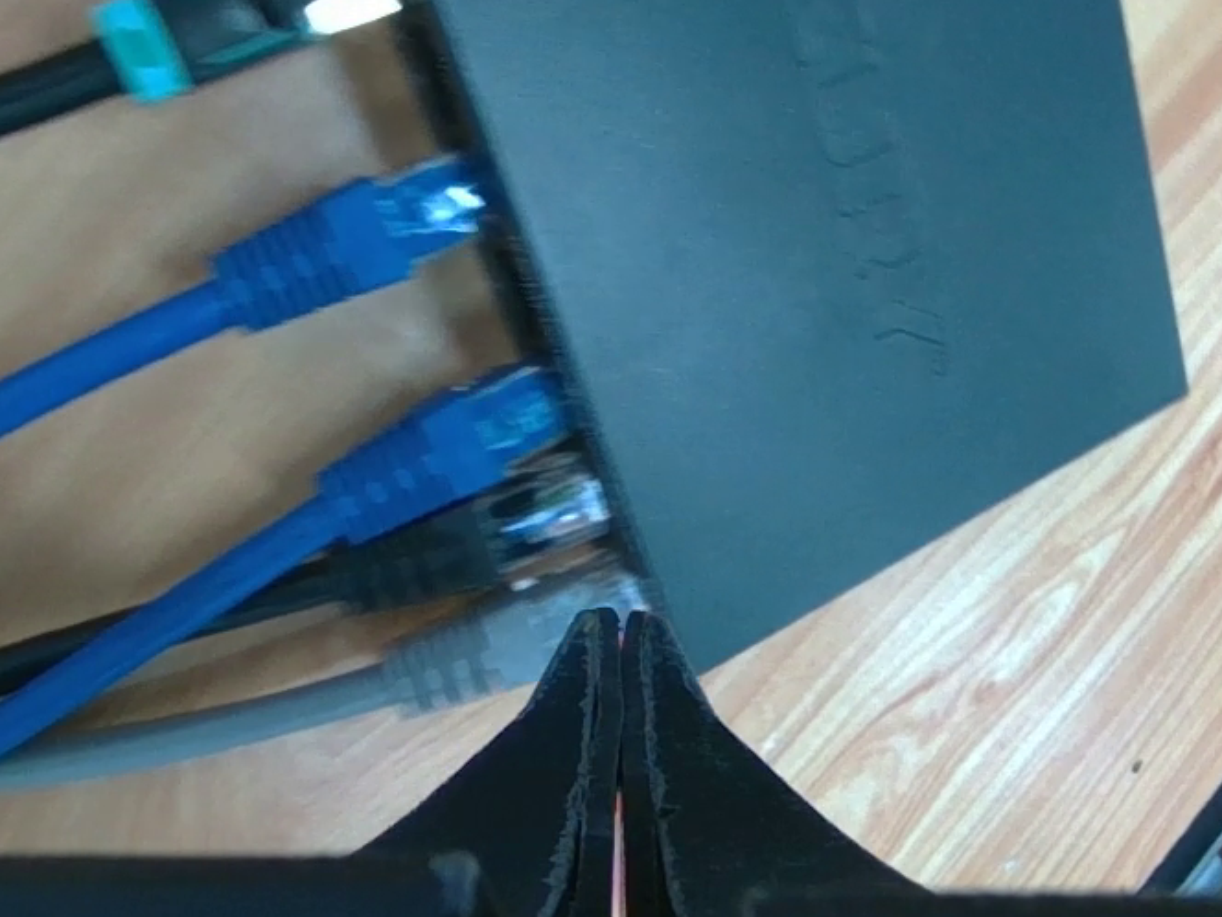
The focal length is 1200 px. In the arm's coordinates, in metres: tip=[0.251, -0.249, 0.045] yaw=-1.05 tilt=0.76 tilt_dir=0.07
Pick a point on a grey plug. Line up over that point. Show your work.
Grey plug: at (499, 643)
Where the gripper would land: (554, 598)
Offset right in the image ~ -0.008 m
Offset up in the image ~ -0.006 m
Image right, in the arm's axes = (cos(yaw), sin(yaw)) = (cos(-1.05), sin(-1.05)) = (0.498, -0.867)
Image up, in the arm's axes = (-sin(yaw), cos(yaw)) = (0.867, 0.498)
Move = offset right * image right + offset up * image up = -0.008 * (0.498, -0.867) + (-0.006) * (0.867, 0.498) = (-0.009, 0.004) m
Target = tip + move = (0.251, -0.249) + (-0.009, 0.004) = (0.242, -0.245) m
Length of the move = sqrt((-0.009)**2 + 0.004**2) = 0.010 m
Lined up before moving (within 0.02 m)? 0.010 < 0.02, so yes
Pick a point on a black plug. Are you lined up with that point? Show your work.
Black plug: at (470, 531)
Where the gripper would land: (554, 598)
Offset right in the image ~ -0.013 m
Offset up in the image ~ 0.012 m
Image right, in the arm's axes = (cos(yaw), sin(yaw)) = (cos(-1.05), sin(-1.05)) = (0.498, -0.867)
Image up, in the arm's axes = (-sin(yaw), cos(yaw)) = (0.867, 0.498)
Move = offset right * image right + offset up * image up = -0.013 * (0.498, -0.867) + 0.012 * (0.867, 0.498) = (0.004, 0.017) m
Target = tip + move = (0.251, -0.249) + (0.004, 0.017) = (0.255, -0.232) m
Length of the move = sqrt(0.004**2 + 0.017**2) = 0.017 m
Lined up (within 0.02 m)? 0.017 < 0.02, so yes
